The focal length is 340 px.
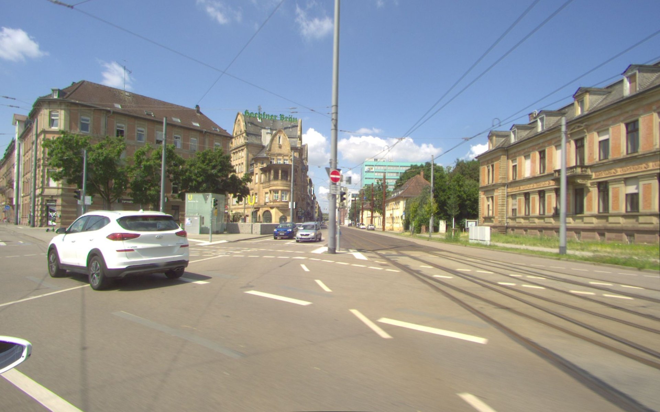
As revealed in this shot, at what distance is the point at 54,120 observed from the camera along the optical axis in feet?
140

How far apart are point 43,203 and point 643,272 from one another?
5620 centimetres

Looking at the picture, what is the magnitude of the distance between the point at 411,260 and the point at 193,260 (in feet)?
31.1

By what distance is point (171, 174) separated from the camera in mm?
46043

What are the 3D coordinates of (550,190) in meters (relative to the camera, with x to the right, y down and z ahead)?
(22.36, -2.10, 34.25)

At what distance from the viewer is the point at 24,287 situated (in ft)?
22.8

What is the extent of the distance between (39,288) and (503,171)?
45398 millimetres

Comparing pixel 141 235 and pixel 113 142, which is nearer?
pixel 141 235

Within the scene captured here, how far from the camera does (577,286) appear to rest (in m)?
8.99

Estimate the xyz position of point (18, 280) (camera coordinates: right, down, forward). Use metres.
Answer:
(-7.07, 1.49, 7.64)

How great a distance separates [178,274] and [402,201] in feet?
226

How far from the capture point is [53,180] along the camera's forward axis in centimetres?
4232

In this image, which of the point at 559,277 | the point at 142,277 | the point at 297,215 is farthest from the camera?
the point at 297,215

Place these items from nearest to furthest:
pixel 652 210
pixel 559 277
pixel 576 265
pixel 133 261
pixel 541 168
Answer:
pixel 133 261
pixel 559 277
pixel 576 265
pixel 652 210
pixel 541 168

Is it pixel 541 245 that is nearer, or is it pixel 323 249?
pixel 323 249

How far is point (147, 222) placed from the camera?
7.89 m

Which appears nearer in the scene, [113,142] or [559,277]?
[559,277]

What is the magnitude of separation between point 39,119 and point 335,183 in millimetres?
45124

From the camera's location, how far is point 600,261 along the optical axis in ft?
50.7

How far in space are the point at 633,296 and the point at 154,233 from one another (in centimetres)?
1082

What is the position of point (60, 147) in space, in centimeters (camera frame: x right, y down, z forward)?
(-2752, -641, 3444)

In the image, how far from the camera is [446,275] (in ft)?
33.6

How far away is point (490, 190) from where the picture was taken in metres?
45.0
